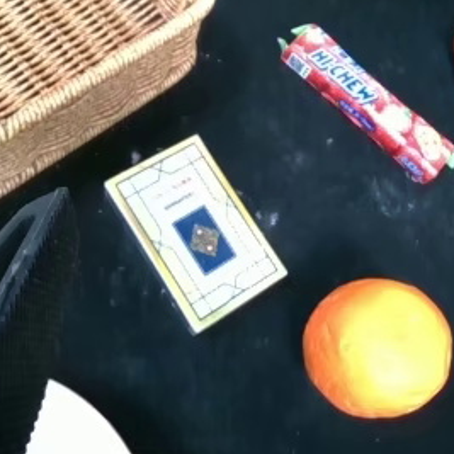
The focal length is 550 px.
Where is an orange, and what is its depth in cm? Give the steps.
Location: (380, 349)
Edge pixels: (303, 348), (453, 348)
Apparent size = 453 − 303 = 150 px
Physical size ≈ 7.2 cm
Depth = focal length × physical size ÷ apparent size = 550 × 7.2 ÷ 150 = 26.4 cm
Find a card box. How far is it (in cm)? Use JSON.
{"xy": [196, 232], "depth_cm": 29.9}
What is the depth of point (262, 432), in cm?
29.4
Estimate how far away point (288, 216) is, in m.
0.33
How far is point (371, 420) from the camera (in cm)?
30.7
